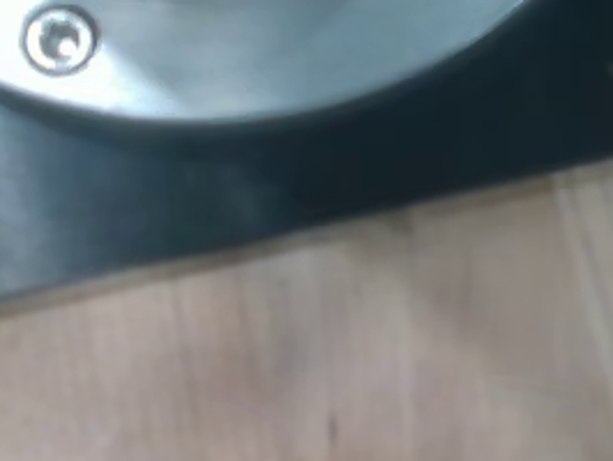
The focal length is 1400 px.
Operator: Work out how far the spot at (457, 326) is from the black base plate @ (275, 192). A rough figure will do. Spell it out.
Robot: three centimetres
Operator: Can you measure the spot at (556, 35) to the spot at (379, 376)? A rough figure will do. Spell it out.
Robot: five centimetres
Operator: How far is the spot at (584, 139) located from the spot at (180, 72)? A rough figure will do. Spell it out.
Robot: five centimetres
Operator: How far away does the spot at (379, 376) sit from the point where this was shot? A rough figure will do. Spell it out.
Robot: eighteen centimetres
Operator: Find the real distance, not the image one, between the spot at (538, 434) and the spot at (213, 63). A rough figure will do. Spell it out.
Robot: six centimetres
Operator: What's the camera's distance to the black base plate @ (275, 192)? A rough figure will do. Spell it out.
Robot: eighteen centimetres
